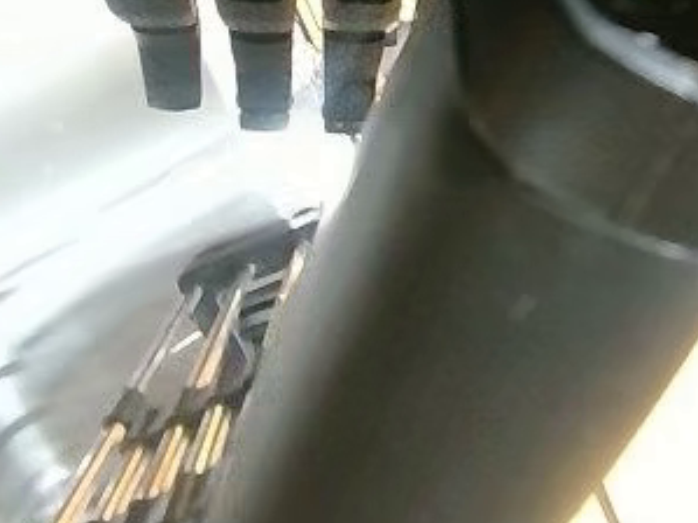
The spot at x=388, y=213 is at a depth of 6 cm.
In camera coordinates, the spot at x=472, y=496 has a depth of 7 cm.
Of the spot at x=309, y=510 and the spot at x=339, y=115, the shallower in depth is the spot at x=309, y=510.
